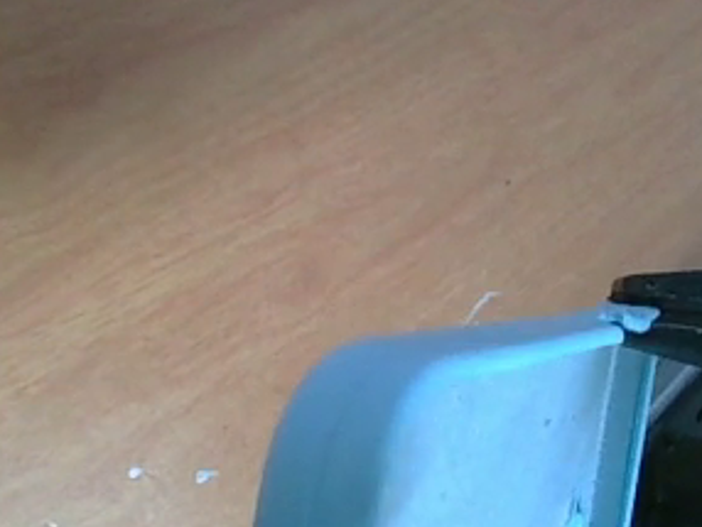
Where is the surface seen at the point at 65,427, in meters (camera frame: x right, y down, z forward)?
(-0.093, 0.053, 0.307)

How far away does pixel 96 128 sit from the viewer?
32.3 cm

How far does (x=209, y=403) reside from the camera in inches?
13.73

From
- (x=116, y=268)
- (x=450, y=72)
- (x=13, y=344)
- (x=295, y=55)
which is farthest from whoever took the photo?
(x=450, y=72)

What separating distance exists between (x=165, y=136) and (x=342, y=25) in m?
0.107

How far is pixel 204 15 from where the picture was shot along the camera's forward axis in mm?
358

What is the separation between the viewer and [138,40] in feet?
1.103

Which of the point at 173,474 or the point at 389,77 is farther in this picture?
the point at 389,77

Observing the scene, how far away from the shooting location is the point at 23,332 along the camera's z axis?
11.77 inches

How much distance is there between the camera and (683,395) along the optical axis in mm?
592

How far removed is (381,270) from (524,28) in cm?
17.1

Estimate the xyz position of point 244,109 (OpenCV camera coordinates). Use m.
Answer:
(-0.041, -0.059, 0.369)

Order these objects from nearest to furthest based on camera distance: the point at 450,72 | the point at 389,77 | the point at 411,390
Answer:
the point at 411,390 → the point at 389,77 → the point at 450,72

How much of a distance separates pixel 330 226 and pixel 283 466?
28.4 centimetres

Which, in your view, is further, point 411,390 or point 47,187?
point 47,187

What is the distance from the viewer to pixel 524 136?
0.501 meters

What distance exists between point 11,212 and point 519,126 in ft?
0.927

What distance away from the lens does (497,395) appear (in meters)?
0.156

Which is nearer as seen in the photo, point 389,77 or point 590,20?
point 389,77

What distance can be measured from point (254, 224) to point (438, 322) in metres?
0.116

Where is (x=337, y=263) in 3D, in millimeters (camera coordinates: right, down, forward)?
(-6, 0, 400)

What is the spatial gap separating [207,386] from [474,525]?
0.651ft

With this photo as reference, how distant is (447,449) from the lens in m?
0.140
